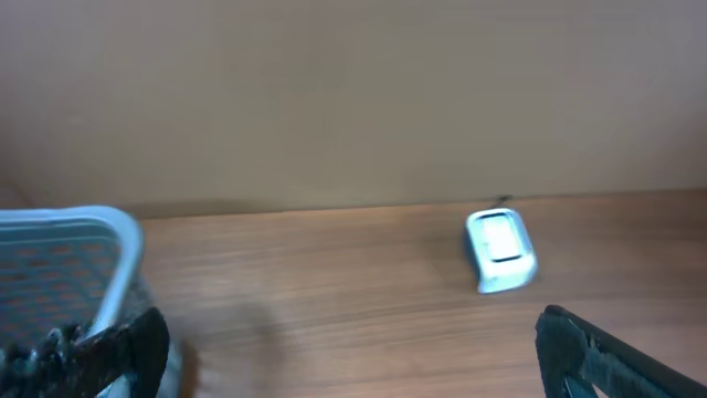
Pixel (453, 282) is at a depth of 63.0 cm.
Seen from the camera, pixel (179, 279) lies at a depth of 63.7 cm.
From the viewpoint of this photo, pixel (128, 343) is 7.7 cm away.
A string stretched from pixel (556, 213) to pixel (179, 279) would measure 74.0 cm.
